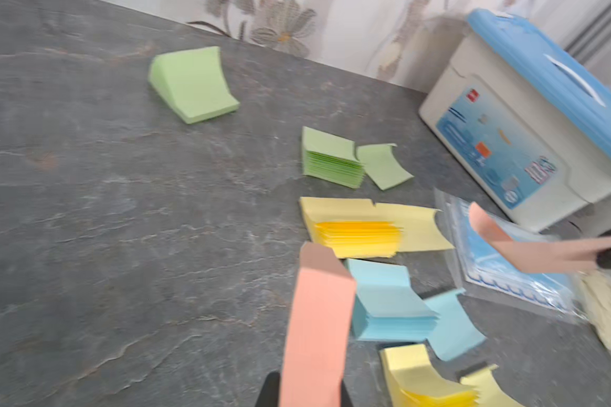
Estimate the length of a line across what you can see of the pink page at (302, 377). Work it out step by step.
Real span ≈ 1.1 cm
Edges: (281, 375), (341, 381)
Span in the image = √((341 - 281)² + (381 - 375)²) = 60 px
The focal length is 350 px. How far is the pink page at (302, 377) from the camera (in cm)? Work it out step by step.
Distance from the camera = focal length × real span / span in the image = 350 × 1.1 / 60 = 6.4 cm
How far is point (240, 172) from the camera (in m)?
0.390
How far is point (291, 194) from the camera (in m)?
0.401
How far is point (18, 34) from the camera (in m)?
0.372
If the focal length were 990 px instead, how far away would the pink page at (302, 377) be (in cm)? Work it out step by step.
Distance from the camera = focal length × real span / span in the image = 990 × 1.1 / 60 = 18.1 cm
